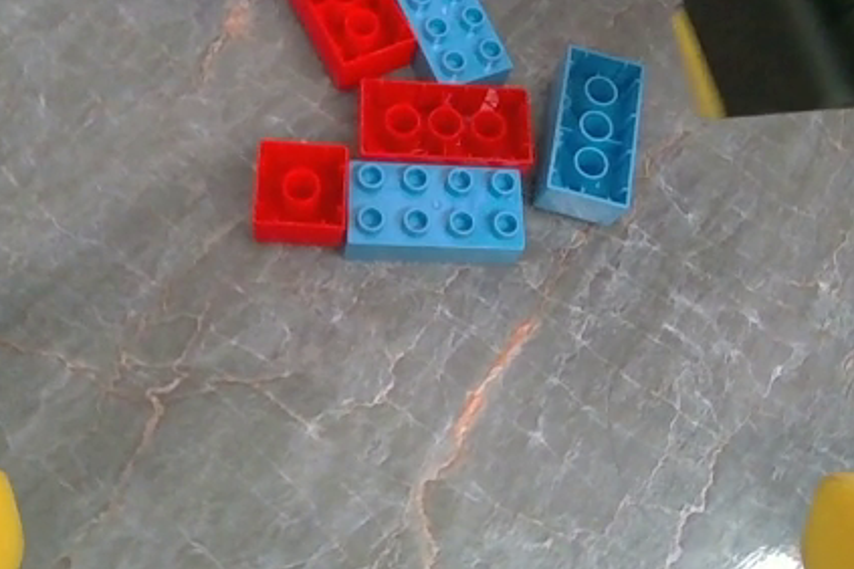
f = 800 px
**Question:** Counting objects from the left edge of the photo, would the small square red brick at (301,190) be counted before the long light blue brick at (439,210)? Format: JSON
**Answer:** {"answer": "yes"}

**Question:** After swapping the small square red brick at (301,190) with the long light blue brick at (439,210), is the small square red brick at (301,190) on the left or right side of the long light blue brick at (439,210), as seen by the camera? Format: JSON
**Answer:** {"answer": "right"}

